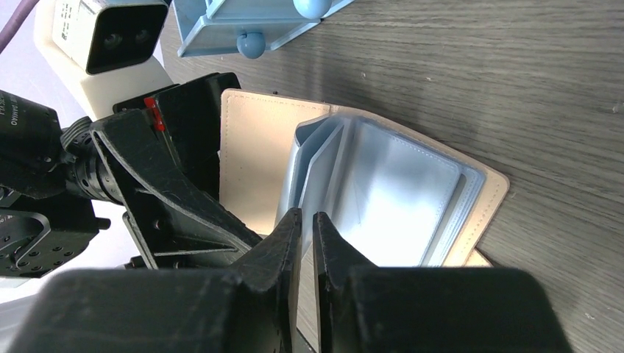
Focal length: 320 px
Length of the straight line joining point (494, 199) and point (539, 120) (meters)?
0.038

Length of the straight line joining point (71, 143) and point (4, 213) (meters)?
0.065

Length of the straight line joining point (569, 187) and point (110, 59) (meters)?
0.228

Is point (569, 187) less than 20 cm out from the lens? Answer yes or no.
yes

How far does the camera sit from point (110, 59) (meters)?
0.175

